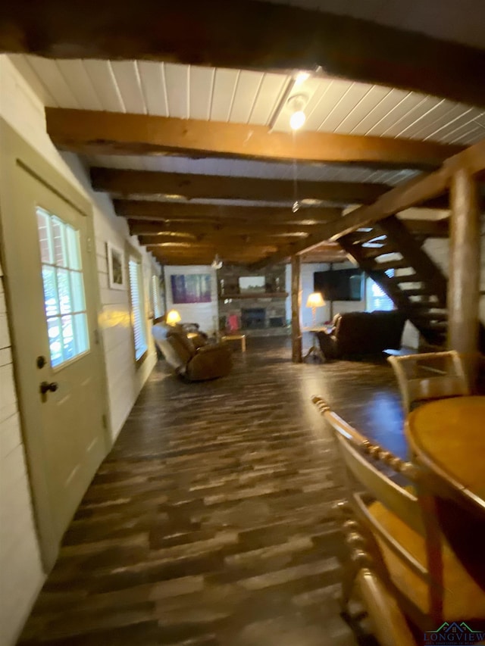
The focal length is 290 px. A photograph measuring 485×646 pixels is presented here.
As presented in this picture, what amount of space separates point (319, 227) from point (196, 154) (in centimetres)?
290

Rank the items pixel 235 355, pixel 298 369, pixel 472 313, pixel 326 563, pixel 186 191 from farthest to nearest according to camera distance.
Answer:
pixel 235 355
pixel 298 369
pixel 186 191
pixel 472 313
pixel 326 563

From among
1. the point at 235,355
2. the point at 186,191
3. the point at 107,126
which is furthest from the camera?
the point at 235,355

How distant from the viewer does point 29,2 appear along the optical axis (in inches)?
38.2

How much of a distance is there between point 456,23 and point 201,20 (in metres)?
1.08

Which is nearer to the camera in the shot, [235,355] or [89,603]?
[89,603]

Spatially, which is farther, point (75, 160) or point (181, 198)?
point (181, 198)

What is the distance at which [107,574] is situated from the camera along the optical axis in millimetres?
1440

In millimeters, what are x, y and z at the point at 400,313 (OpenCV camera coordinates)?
(3103, -179, 5777)

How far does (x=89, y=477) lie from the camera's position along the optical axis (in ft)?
6.91

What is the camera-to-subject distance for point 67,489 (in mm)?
1743

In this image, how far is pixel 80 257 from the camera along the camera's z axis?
85.5 inches

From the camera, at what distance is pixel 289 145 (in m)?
2.00

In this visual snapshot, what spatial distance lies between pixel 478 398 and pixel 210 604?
156 cm

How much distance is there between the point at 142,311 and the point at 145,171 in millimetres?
2762

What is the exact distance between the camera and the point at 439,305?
13.2 feet

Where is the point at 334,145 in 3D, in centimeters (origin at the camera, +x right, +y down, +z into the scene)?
(65, -126, 208)

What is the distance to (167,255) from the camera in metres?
6.79

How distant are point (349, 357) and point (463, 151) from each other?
14.2 ft

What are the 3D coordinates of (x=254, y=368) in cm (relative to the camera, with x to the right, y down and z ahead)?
(22, 83, 539)

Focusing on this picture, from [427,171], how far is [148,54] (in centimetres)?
229

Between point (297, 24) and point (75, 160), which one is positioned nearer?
point (297, 24)

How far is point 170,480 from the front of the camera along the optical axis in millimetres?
2168
